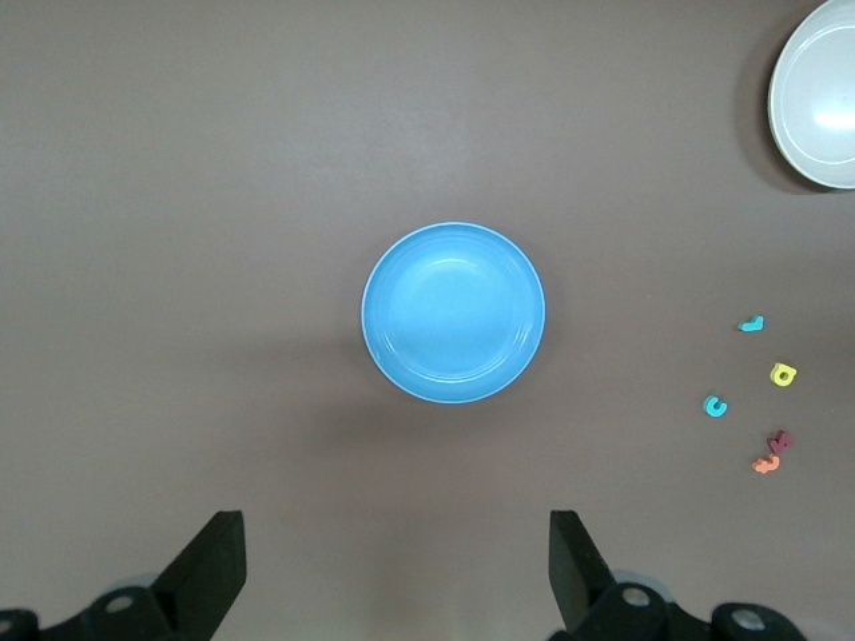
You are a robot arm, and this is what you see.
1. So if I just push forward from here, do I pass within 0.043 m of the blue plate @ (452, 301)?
No
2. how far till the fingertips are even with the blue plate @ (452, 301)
0.413 m
